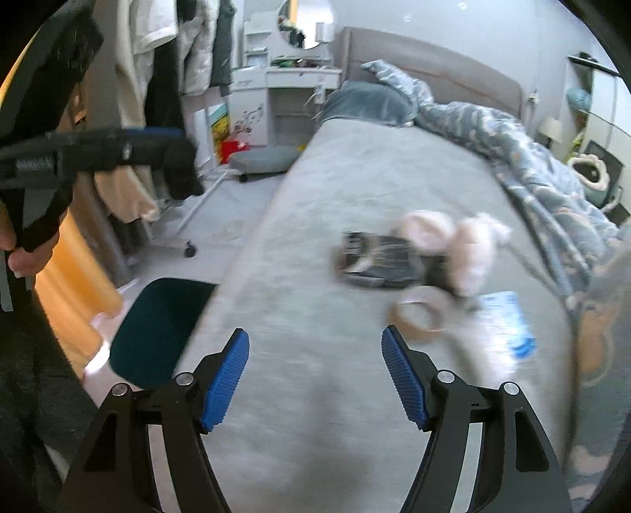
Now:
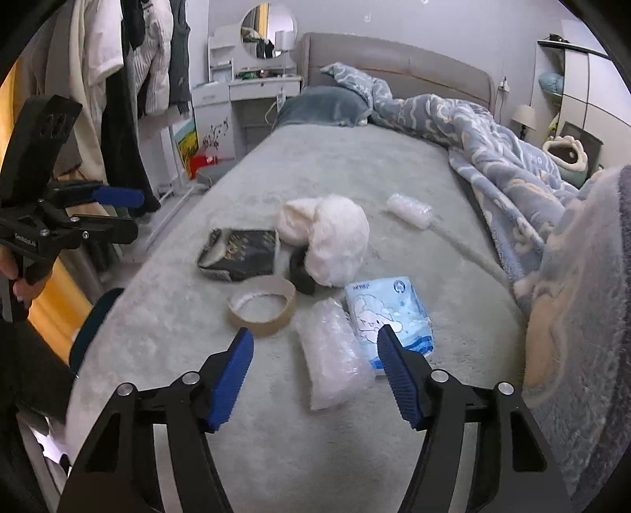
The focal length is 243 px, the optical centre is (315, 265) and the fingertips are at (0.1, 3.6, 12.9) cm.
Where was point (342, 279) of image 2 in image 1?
[476, 291]
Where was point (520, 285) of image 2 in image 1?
[570, 300]
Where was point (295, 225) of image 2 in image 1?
[426, 236]
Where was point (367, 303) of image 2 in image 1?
[497, 312]
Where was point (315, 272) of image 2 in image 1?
[463, 286]
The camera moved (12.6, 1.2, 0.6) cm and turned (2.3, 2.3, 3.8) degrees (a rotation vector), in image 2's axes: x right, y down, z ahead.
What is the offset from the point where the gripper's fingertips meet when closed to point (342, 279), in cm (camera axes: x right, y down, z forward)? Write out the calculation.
In image 1: (476, 291)
Lens distortion: too large to triangulate
Estimated depth ≈ 19.1 cm
Right of the camera = (x - centre x) · depth / focal length = (342 - 315) · 19.1 / 243 = 2.1 cm
Down from the camera = (y - centre y) · depth / focal length = (279 - 265) · 19.1 / 243 = 1.1 cm
Offset = (right, down, depth) - fingertips = (2.1, 1.1, 19.1) - (0.1, 3.6, 12.9) = (2.0, -2.5, 6.2) cm
Would the fingertips close on that exact spot? no
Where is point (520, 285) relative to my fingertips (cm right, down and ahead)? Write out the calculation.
In image 1: (570, 300)
Lens distortion: too large to triangulate
Estimated depth ≈ 19.7 cm
Right of the camera ≈ 22.8 cm
Down from the camera ≈ 2.1 cm
Offset = (right, down, depth) - fingertips = (22.8, 2.1, 19.7) - (0.1, 3.6, 12.9) = (22.7, -1.5, 6.8) cm
Would the fingertips close on that exact spot? no
